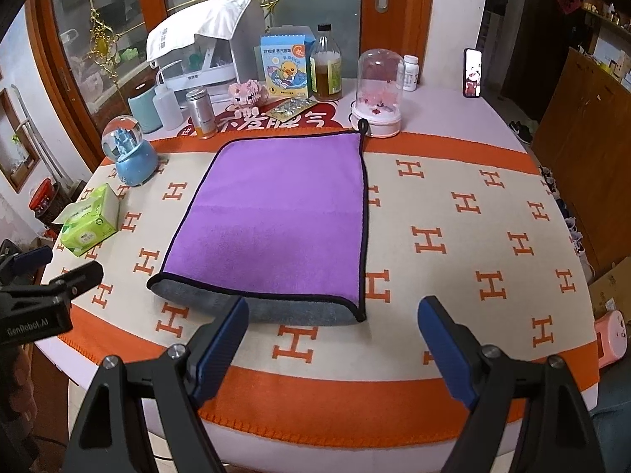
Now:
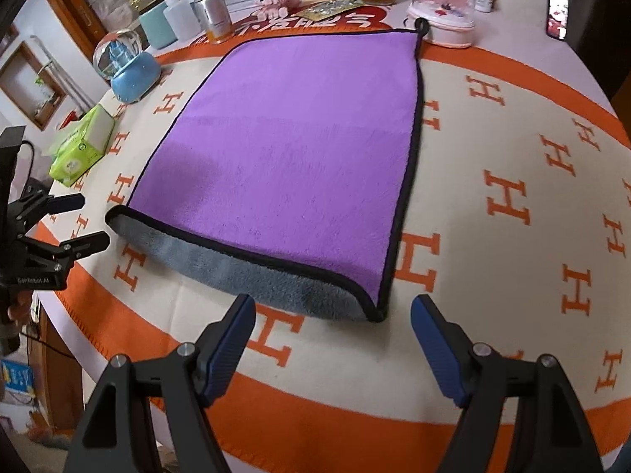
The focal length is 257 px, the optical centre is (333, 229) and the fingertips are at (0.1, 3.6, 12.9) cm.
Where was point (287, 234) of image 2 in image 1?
[298, 281]
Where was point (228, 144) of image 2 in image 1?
[240, 227]
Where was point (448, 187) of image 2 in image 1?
[389, 242]
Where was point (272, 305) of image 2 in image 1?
[296, 325]
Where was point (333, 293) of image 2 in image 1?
[335, 308]
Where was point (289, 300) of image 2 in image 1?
[310, 318]
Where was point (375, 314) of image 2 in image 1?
[361, 316]
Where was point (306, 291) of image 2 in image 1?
[319, 310]
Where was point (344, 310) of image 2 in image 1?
[342, 317]
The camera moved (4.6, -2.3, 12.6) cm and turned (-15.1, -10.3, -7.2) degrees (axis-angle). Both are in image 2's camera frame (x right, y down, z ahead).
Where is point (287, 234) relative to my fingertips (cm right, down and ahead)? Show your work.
In image 1: (298, 281)
Lens distortion: small
With the camera's turn undone = (298, 281) rotated by (15.1, 10.3, 7.2) degrees = (343, 211)
Shift in x = 343 − 287 = 56 px
Pixels from centre = 343 − 333 = 10 px
Depth = (focal length × move right − pixels from centre × move ahead) / shift = (257 × 4.6 − 10 × 12.6) / 56 = (1182.2 − 126) / 56 = 1056.2 / 56 = 18.9 cm
Right of the camera = (x − centre x) × depth / focal length = (287 − 333) × 18.9 / 257 = -3.4 cm
Down from the camera = (y − centre y) × depth / focal length = (234 − 229) × 18.9 / 257 = 0.4 cm
Offset = (right, down, depth) − fingertips = (-3.4, 0.4, 18.9) − (0.1, 3.6, 12.9) = (-3.5, -3.2, 6.0) cm
Between the fingers? no
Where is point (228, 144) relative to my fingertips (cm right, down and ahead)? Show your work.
In image 1: (240, 227)
Lens distortion: too large to triangulate
Depth by eye ≈ 23.5 cm
Right of the camera ≈ -10.7 cm
Down from the camera ≈ -8.6 cm
Offset = (right, down, depth) − fingertips = (-10.7, -8.6, 23.5) − (0.1, 3.6, 12.9) = (-10.8, -12.2, 10.6) cm
Between the fingers? no
